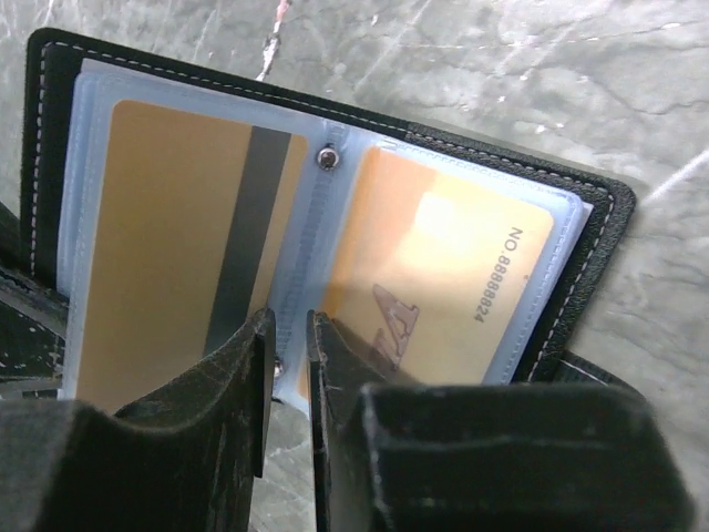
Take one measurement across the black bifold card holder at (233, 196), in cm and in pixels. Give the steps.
Real size ≈ 13.8 cm
Opposite edges: (21, 213), (609, 260)
Apparent size = √((609 - 21)² + (260 - 213)²) = 590 px
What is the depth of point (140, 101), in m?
0.107
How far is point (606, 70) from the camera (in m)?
0.107
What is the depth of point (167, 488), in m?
0.053
